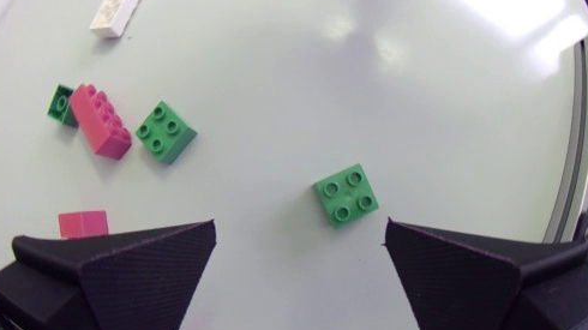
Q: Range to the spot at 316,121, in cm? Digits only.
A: 18.8
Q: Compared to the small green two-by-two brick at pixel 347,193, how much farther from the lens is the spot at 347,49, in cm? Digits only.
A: 3.1
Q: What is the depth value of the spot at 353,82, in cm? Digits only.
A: 19.1
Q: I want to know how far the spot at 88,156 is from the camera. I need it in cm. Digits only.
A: 18.7
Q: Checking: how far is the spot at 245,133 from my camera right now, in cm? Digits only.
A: 18.7
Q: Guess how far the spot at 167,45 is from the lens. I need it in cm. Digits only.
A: 19.7
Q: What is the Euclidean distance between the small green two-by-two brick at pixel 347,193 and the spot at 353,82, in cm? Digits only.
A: 8.4
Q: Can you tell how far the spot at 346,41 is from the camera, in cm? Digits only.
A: 19.5
